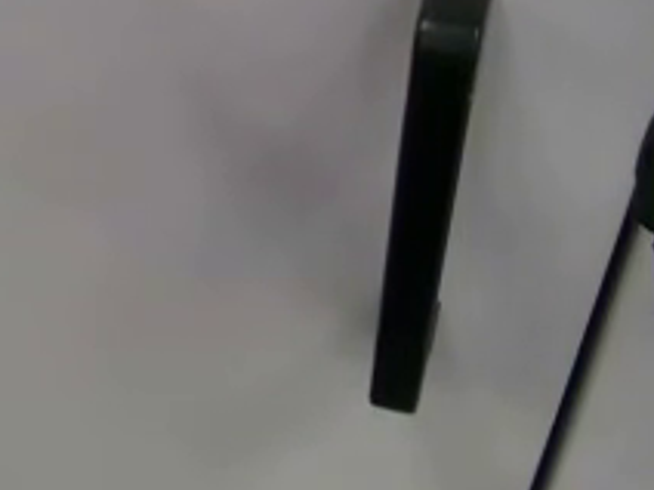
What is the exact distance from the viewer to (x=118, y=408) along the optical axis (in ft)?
0.99

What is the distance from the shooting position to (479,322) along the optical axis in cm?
24.3

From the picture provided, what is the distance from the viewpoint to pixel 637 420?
256mm

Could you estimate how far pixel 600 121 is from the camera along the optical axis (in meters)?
0.20

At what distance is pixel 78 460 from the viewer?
327mm

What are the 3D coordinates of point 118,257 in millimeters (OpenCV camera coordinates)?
(-55, 3, 256)

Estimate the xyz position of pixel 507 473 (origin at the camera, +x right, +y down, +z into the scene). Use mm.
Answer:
(46, 60, 281)

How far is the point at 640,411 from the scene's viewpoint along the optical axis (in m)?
0.25

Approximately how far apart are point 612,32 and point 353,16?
0.154 feet

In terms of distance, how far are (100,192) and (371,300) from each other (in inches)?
2.80

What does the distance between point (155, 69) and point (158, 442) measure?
13.9cm

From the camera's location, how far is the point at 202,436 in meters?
0.30

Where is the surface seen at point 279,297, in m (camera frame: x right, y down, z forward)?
(-0.013, 0.013, 0.254)

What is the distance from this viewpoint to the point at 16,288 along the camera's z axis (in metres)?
0.27

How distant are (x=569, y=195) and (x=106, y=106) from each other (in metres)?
0.10

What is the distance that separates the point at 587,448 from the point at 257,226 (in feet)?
0.34

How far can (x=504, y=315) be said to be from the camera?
24.0 cm

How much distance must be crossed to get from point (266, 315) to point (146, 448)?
0.08 m
